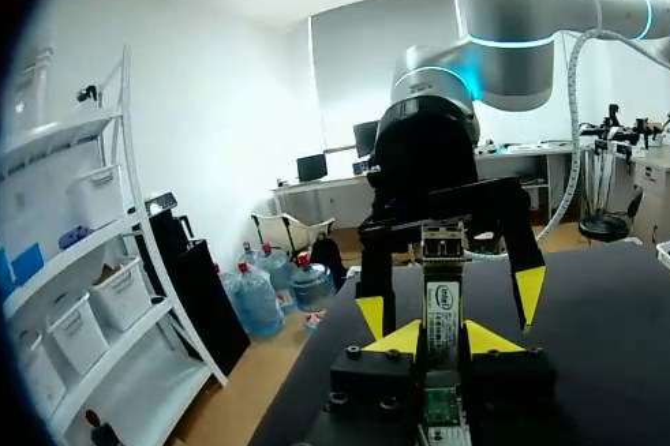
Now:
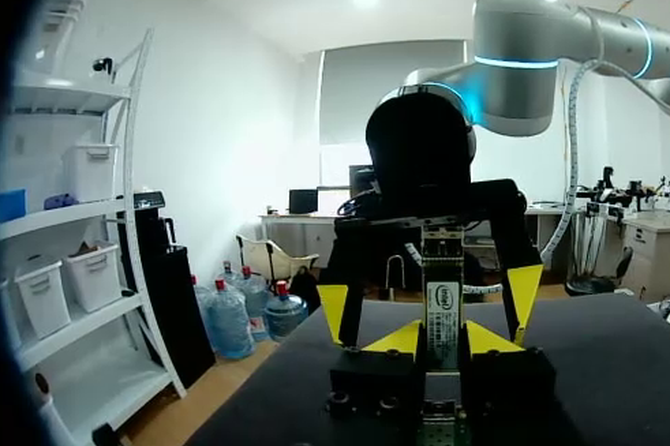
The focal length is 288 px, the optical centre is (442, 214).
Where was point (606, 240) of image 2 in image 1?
[616, 177]
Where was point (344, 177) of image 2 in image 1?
[350, 137]
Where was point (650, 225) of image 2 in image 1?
[658, 164]
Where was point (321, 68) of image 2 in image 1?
[310, 34]
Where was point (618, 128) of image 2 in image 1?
[621, 64]
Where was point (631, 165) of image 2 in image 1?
[636, 99]
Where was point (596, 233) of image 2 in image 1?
[606, 171]
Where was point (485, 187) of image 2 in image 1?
[490, 187]
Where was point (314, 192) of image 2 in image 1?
[321, 157]
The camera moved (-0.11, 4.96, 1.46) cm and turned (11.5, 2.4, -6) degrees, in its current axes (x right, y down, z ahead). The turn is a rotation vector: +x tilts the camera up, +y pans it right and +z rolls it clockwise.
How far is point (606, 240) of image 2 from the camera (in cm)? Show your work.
Match in image 1: (616, 177)
Lens distortion: too large to triangulate
Depth by eye ≈ 207.3 cm
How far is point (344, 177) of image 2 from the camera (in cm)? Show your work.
Match in image 1: (350, 137)
Lens distortion: small
With the camera's turn undone = (350, 137) rotated by (-11.5, -2.4, 6) degrees = (345, 186)
Parallax in y = 186 − 177 = 9 px, too small to triangulate
Depth by eye ≈ 294.0 cm
